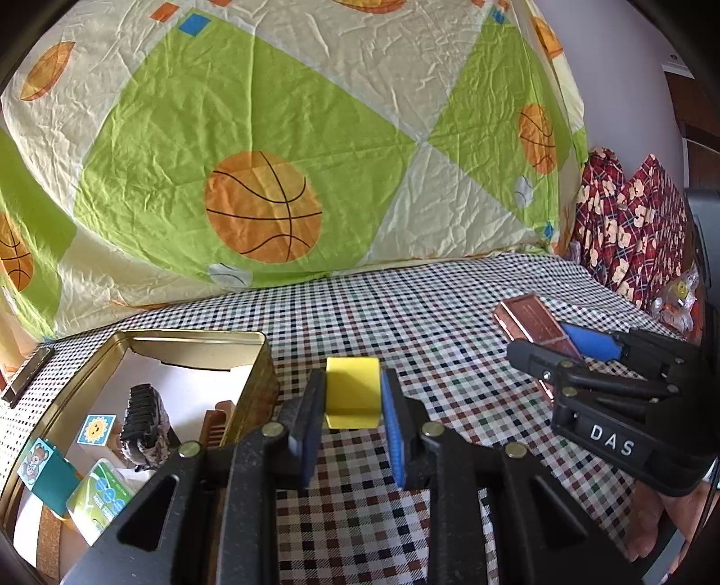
Please report the distance between the lens and the open gold tin box at x=180, y=344. No need to be exact.
That's 23 centimeters.
Is it the case that the checked bed sheet at x=450, y=306 is closer to the camera than the case at x=531, y=322? Write 1 for yes and 0 for no.
0
What's the camera-distance offset of pixel x=272, y=123 beyond the small yellow block at x=352, y=390? No need to be exact.
17 centimeters.
How distant is the small yellow block at x=352, y=390 from pixel x=319, y=88? No need to be exact.
My estimate is 37 centimeters.
